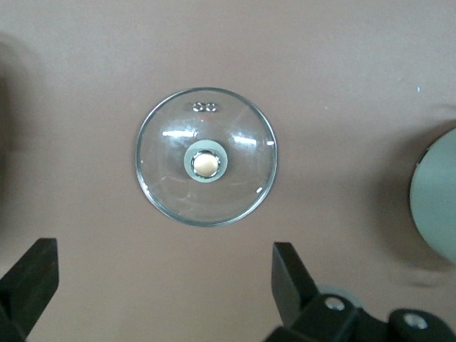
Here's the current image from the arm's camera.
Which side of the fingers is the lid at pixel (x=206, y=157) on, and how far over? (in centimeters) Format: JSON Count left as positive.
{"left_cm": -3.8}
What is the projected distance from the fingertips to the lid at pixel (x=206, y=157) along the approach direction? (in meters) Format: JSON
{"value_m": 0.401}
